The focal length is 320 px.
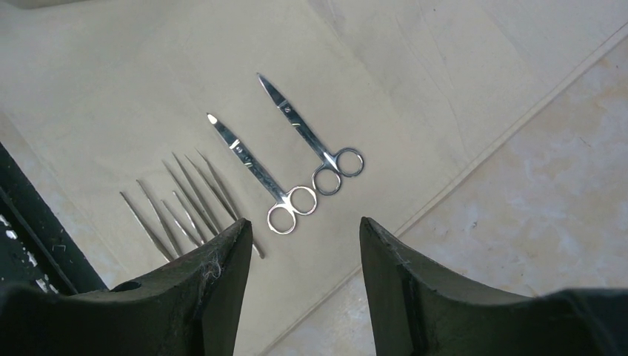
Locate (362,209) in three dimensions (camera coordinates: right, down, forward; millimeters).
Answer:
(44, 27, 295)

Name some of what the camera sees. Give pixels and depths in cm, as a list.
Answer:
- laid-out scissors [259,170]: 30.1 cm

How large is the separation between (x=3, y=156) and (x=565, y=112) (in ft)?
1.80

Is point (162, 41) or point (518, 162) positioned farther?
point (162, 41)

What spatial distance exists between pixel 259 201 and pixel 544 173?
0.867 ft

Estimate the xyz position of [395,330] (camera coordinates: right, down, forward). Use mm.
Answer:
(23, 42, 90)

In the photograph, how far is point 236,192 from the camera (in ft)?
0.99

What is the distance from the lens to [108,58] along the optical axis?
0.32 meters

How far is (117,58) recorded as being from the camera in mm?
317

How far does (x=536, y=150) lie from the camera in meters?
0.29

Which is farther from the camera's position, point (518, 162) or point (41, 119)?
point (41, 119)

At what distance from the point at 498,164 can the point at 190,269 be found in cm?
29.3

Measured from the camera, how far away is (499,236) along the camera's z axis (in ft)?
0.95

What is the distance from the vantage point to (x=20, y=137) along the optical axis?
0.31 metres

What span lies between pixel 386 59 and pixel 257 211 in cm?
18.8

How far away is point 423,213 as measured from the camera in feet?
0.96

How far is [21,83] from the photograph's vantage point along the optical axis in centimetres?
31.9
